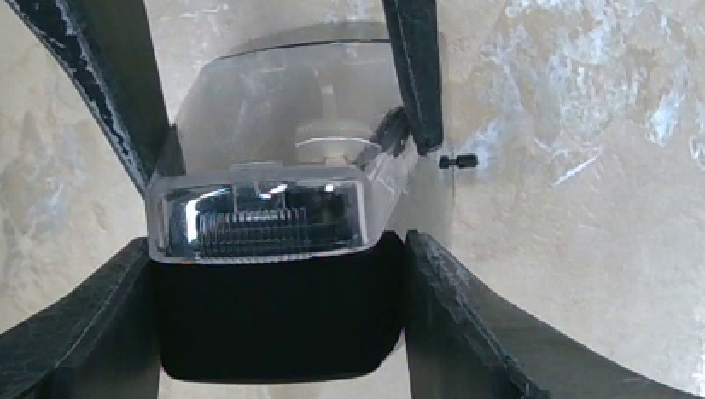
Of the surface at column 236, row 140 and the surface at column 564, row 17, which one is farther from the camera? The surface at column 564, row 17
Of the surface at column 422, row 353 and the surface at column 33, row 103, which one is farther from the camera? The surface at column 33, row 103
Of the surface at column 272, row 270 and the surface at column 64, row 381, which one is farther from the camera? The surface at column 272, row 270
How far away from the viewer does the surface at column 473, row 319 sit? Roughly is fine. 10cm
